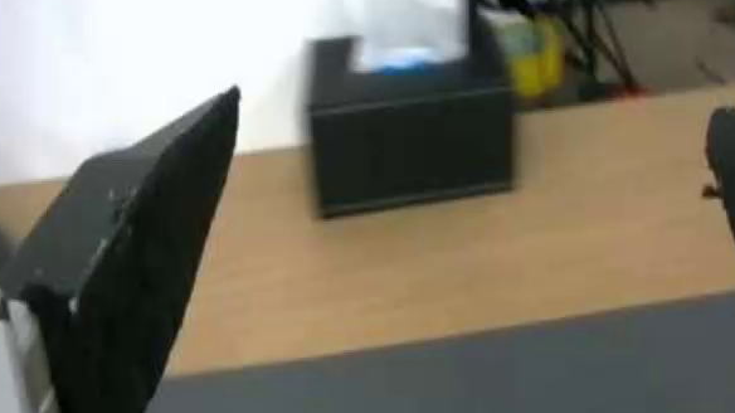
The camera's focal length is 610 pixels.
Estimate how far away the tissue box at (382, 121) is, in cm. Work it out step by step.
Actual span ≈ 19.2 cm
Edges: (309, 130), (513, 105)
Span in pixels = √((513 - 309)² + (130 - 105)²) = 206 px
Distance = focal length × actual span / span in pixels = 610 × 19.2 / 206 = 56.9 cm
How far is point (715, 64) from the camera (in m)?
2.455
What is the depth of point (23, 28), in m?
0.635
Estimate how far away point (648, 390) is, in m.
0.423
